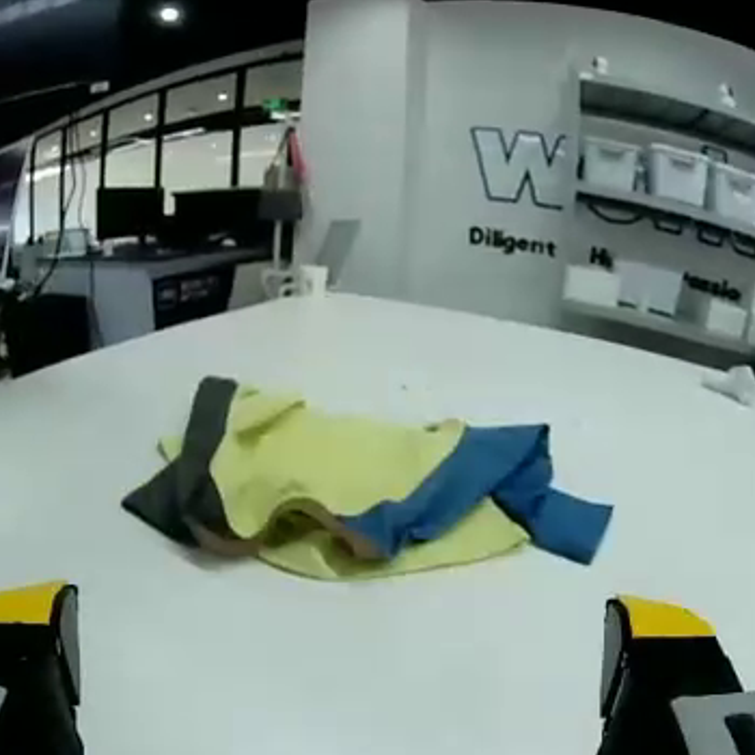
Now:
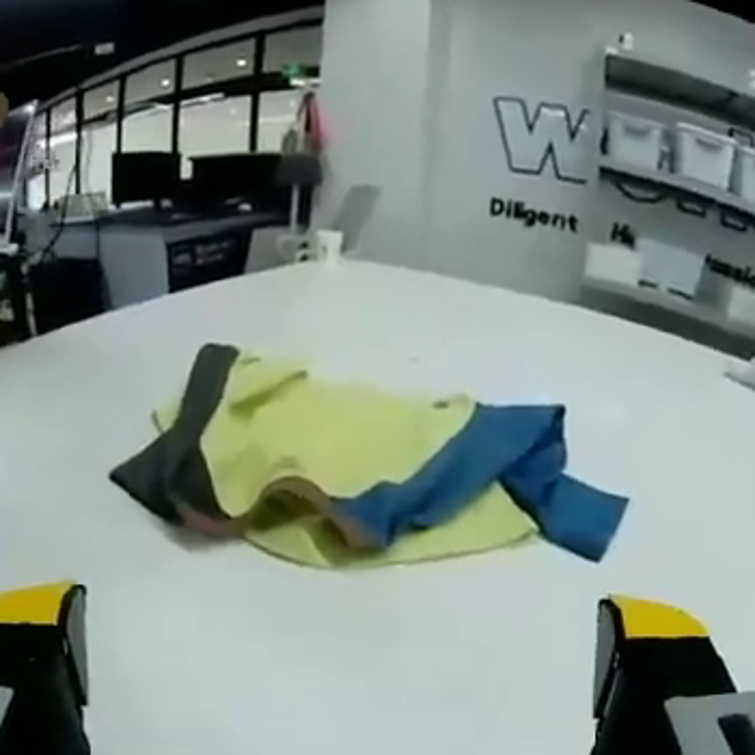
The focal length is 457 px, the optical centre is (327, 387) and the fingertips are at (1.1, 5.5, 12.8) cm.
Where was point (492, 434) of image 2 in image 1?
[482, 453]
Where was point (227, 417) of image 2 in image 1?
[233, 445]
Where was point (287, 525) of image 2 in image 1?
[297, 542]
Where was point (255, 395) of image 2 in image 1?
[258, 424]
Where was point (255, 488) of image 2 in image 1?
[265, 510]
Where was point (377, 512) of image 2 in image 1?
[380, 528]
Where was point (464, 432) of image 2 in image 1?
[456, 452]
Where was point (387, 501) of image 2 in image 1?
[388, 518]
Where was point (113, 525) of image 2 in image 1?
[127, 549]
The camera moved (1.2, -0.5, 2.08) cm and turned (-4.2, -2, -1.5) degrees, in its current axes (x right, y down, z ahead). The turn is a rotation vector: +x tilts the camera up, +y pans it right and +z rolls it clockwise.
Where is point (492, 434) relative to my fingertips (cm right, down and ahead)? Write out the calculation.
In image 1: (482, 453)
Lens distortion: too large to triangulate
Depth by eye ~ 36.3 cm
Right of the camera ~ 13.8 cm
Down from the camera ~ 3.9 cm
Offset = (right, down, depth) - fingertips = (13.8, 3.9, 36.3) - (1.1, 5.5, 12.8) = (12.7, -1.6, 23.5) cm
Between the fingers? no
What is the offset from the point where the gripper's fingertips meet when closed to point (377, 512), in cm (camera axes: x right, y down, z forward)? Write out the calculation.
In image 1: (380, 528)
Lens distortion: too large to triangulate
Depth by eye ~ 27.8 cm
Right of the camera ~ 3.2 cm
Down from the camera ~ 7.8 cm
Offset = (right, down, depth) - fingertips = (3.2, 7.8, 27.8) - (1.1, 5.5, 12.8) = (2.1, 2.3, 15.0) cm
Between the fingers? no
